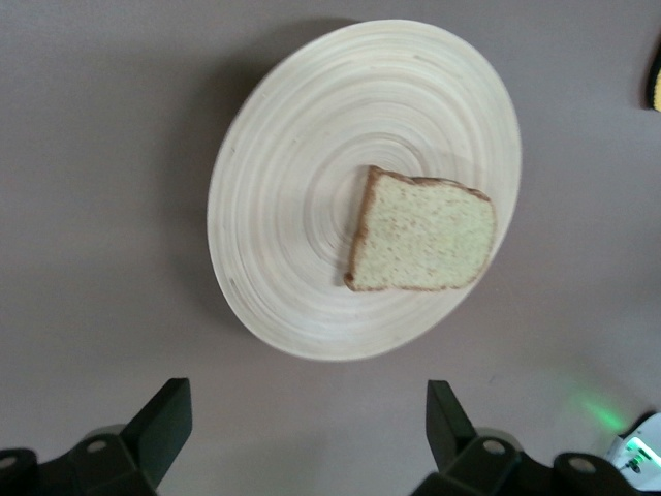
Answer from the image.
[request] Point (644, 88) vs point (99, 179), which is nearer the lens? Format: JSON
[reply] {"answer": "point (99, 179)"}
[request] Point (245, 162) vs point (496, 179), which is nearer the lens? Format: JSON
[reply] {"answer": "point (245, 162)"}
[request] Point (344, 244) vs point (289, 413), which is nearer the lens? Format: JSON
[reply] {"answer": "point (344, 244)"}
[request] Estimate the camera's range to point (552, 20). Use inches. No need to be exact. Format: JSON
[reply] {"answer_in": 15}
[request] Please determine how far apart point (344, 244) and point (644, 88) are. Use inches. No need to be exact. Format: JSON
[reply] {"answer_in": 17}
